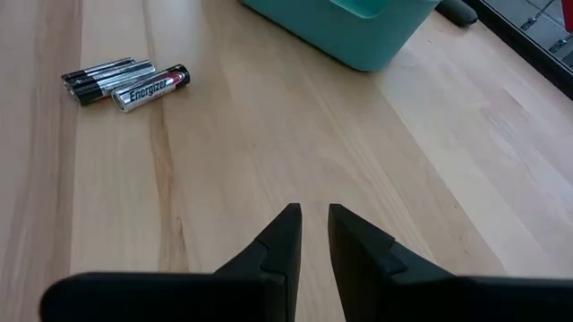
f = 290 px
Give me the side offset to the teal bin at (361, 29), measured from the fingertips. Right by 4.9 cm.
Could you tell me how far to the left or right the thin battery at (96, 70) is from the fingers? Left by 13.2 cm.
How much do I need to move up or down, in my own frame, to center the gripper on the teal bin? Up by 7.5 cm.
Along the direction of approach, how far does the thin battery at (96, 70) lie ahead of the tips? 9.3 cm.
tcp to the teal bin along the approach axis, how far 16.5 cm.
